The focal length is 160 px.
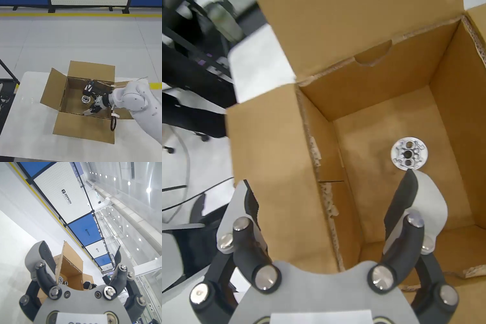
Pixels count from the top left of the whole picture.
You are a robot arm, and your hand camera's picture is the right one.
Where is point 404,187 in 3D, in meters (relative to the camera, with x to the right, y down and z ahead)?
(0.049, 0.016, 0.091)

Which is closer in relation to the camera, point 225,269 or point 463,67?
point 225,269

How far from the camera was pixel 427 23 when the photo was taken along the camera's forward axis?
0.178 meters

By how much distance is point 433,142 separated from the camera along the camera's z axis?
29.5cm

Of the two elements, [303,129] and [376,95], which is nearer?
[303,129]

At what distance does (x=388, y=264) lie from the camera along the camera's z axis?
0.199ft

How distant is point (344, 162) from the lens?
0.353 metres

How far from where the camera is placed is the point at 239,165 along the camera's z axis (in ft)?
0.790

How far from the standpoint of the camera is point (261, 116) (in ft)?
0.792

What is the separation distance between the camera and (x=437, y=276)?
0.221 ft

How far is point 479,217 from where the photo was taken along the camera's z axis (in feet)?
0.797

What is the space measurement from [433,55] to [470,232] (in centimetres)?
30.4

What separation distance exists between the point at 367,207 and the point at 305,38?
0.317 metres

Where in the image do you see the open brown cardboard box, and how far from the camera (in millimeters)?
(375,91), 297 millimeters

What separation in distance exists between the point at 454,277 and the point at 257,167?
0.930 ft

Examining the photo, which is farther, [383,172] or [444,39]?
[383,172]

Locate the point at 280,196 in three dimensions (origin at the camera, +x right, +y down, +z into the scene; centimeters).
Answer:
(-5.9, 4.8, 21.6)

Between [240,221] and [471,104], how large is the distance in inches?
11.75
